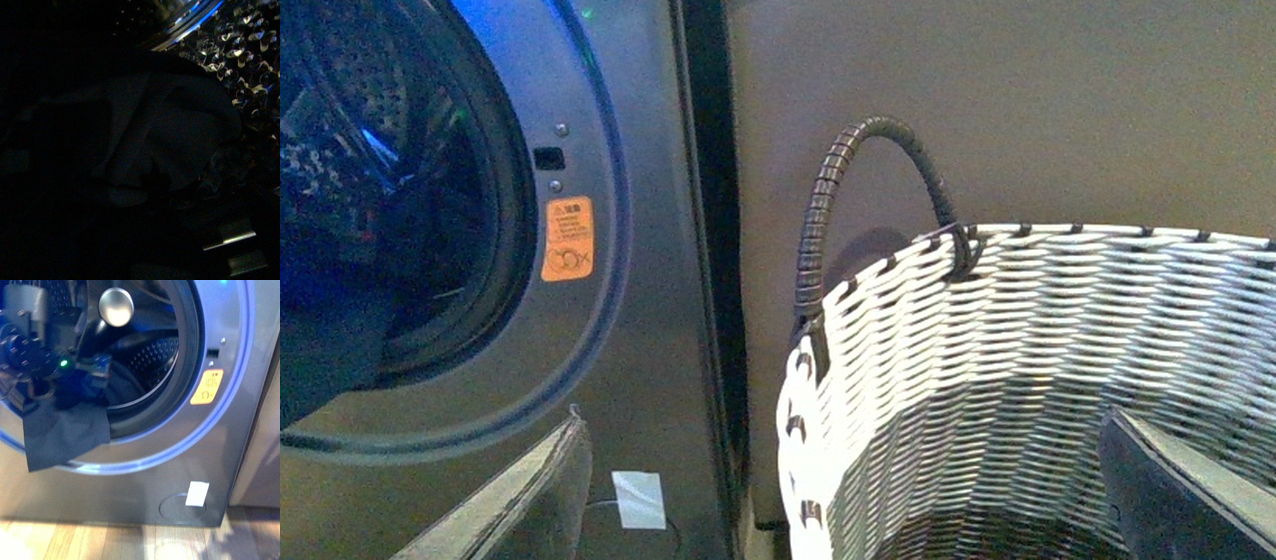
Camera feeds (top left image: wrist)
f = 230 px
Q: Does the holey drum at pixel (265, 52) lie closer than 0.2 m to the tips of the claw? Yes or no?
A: no
